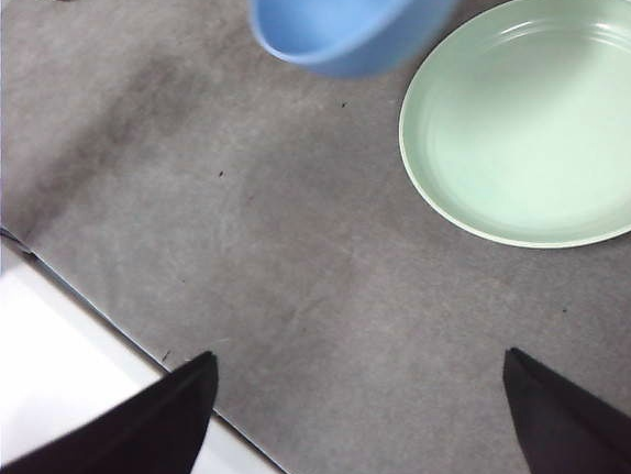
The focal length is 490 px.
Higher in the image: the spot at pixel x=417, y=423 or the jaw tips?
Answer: the jaw tips
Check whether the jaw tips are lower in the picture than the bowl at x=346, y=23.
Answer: yes
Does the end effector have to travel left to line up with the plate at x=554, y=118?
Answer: no
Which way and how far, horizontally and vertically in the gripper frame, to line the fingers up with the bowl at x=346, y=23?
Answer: left by 1.0 cm / up by 9.3 cm
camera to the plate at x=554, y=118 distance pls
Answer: approximately 35.2 cm
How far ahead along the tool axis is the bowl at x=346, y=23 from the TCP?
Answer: approximately 30.2 cm
